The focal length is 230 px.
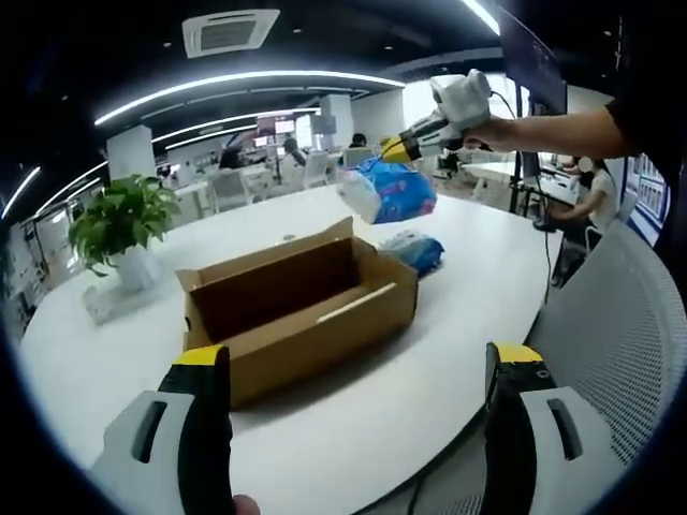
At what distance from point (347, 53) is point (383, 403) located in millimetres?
5183

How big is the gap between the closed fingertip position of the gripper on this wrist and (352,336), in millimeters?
135

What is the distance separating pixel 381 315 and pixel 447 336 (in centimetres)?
10.8

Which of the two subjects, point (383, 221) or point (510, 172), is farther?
point (510, 172)

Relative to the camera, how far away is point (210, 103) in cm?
382.8

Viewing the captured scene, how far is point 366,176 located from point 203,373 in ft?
0.953

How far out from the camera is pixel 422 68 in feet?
13.250

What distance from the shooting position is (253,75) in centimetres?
307.4

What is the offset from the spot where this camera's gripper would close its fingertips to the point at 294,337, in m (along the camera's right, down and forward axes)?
(-0.054, 0.035, 0.078)

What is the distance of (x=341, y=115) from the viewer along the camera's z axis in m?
6.042

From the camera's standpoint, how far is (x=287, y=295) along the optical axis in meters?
0.351

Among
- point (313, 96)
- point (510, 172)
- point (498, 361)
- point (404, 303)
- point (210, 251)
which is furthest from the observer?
point (313, 96)

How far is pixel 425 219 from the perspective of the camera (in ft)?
2.248

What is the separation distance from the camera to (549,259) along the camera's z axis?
0.407m

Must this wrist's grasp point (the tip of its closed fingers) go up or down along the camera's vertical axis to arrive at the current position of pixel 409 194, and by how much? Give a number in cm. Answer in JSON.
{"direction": "up", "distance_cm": 12.7}

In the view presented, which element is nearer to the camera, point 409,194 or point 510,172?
point 409,194

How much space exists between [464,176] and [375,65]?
326.3 centimetres

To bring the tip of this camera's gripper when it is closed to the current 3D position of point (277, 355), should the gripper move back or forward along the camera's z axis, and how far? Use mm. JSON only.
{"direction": "forward", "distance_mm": 75}

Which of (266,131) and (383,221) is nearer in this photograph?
(383,221)

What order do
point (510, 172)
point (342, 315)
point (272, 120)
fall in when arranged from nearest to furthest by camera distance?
point (342, 315) < point (510, 172) < point (272, 120)

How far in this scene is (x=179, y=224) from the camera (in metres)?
2.454

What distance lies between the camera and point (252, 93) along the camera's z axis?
13.832 feet

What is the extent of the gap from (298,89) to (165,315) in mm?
6201

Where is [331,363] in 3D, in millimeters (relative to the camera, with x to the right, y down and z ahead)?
(-27, 137, 248)

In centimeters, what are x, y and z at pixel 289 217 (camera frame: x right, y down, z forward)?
(-23.2, -11.5, 80.0)

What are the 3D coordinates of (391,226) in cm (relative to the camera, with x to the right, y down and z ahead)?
(10.9, -6.3, 64.5)

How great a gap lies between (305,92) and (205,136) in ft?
10.036
